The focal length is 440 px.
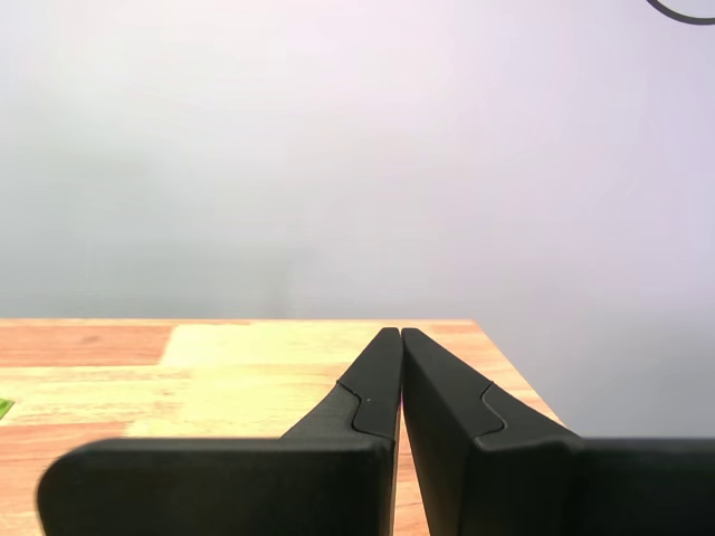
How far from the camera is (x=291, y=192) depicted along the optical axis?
98.1 cm

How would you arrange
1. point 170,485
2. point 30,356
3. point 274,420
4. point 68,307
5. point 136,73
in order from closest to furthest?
point 170,485, point 274,420, point 30,356, point 136,73, point 68,307

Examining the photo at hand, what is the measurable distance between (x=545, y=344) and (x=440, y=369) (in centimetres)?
127.9

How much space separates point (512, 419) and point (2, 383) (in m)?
0.46

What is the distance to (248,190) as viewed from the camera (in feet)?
3.16

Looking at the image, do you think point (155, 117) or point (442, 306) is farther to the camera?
point (442, 306)

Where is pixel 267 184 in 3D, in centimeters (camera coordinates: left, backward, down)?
(21.3, -96.6, -18.2)

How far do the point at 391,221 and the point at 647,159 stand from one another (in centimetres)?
65.3

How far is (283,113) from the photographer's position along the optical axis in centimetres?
91.8

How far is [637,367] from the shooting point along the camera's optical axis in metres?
1.32

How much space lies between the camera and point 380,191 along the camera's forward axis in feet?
3.31

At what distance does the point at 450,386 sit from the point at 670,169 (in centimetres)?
129.6

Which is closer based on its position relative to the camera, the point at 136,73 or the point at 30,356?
the point at 30,356

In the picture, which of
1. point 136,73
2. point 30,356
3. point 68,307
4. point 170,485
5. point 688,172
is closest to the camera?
point 170,485

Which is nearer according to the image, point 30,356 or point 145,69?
point 30,356

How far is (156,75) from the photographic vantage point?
855 mm

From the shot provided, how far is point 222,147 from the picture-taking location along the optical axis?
92.4 centimetres

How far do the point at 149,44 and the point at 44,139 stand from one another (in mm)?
282

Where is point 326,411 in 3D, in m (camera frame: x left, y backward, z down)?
(0.006, -0.065, 0.021)

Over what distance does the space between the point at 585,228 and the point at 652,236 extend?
7.93 inches

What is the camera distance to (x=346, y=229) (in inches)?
40.64

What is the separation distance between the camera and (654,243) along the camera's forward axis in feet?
3.83

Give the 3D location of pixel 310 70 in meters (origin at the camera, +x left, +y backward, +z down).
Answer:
(0.112, -0.897, -0.403)
